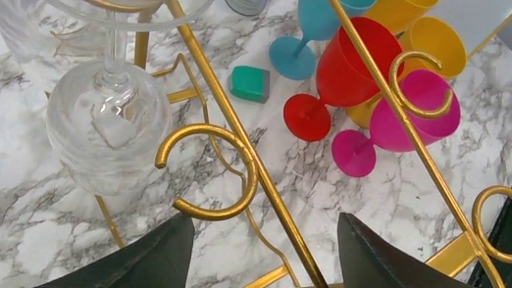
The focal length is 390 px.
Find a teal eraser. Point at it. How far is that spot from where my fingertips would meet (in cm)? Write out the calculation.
Where the fingertips would meet: at (265, 223), depth ≈ 14.9 cm
Teal eraser: at (250, 81), depth ≈ 51.6 cm
Ahead = object depth - fingertip depth = 51.6 - 14.9 = 36.7 cm
Right of the fingertips ≈ -3.7 cm
Down from the fingertips ≈ -14.3 cm
Distance = √(ahead² + right² + down²) = √(36.7² + (-3.7)² + (-14.3)²) = 39.6 cm
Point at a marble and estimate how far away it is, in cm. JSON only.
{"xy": [36, 228], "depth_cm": 39.4}
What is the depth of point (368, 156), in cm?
57.5
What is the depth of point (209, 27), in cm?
54.4
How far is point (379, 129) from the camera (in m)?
0.454
